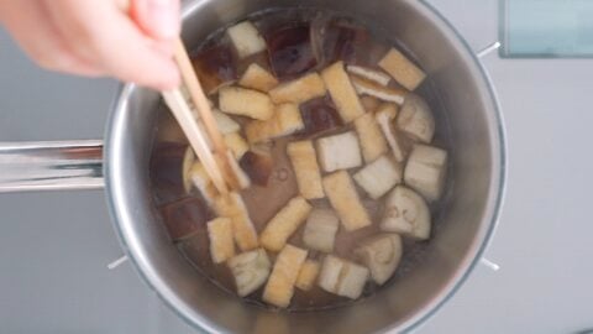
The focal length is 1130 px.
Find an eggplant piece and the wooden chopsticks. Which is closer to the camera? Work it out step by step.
Eggplant piece: pixel (290, 51), depth: about 56.3 cm
Wooden chopsticks: pixel (192, 125), depth: about 47.3 cm
Compare the depths: 47.3 < 56.3
Closer to the camera: wooden chopsticks
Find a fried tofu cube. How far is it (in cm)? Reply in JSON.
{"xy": [284, 276], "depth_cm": 55.2}
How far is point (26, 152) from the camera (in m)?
0.491
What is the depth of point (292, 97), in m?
0.560
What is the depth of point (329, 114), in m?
0.563
